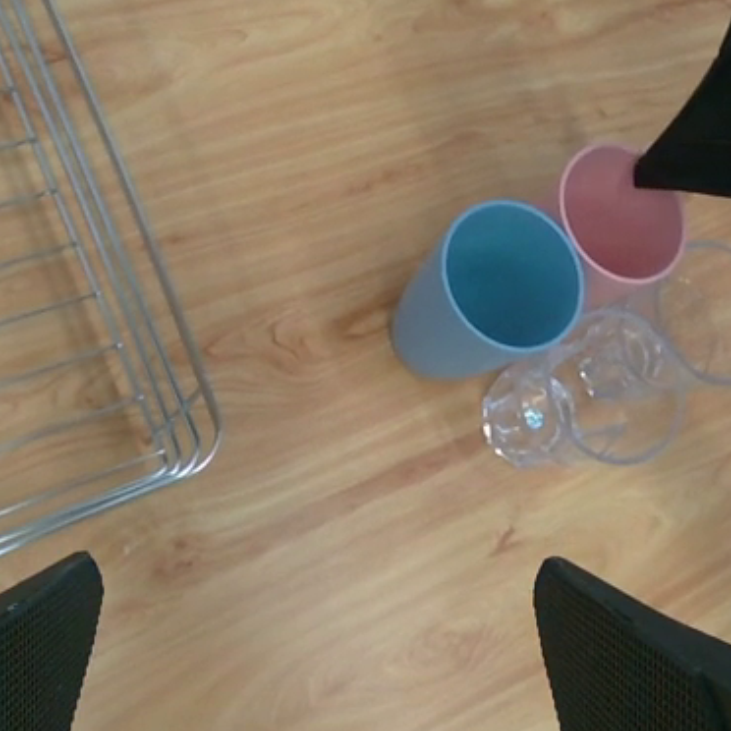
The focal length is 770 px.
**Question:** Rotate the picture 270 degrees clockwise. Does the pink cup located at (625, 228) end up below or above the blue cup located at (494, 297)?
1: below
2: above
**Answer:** 2

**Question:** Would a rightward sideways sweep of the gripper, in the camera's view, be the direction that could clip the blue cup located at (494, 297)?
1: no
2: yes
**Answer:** 2

